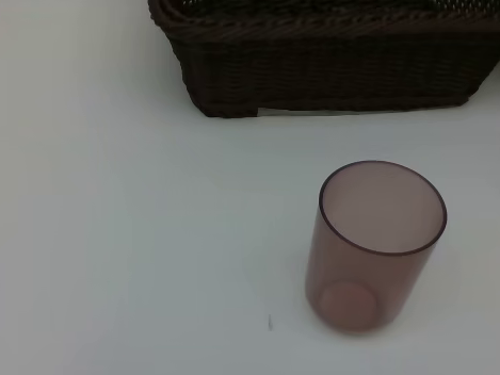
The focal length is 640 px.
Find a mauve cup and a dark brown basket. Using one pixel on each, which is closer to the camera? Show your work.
Mauve cup: at (383, 216), depth ~ 39.0 cm
Dark brown basket: at (276, 49), depth ~ 46.9 cm
Compare the depths: 39.0 < 46.9
Answer: mauve cup
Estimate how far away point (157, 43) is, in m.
0.588
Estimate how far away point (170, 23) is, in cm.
45.5
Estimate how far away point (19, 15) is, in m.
0.603
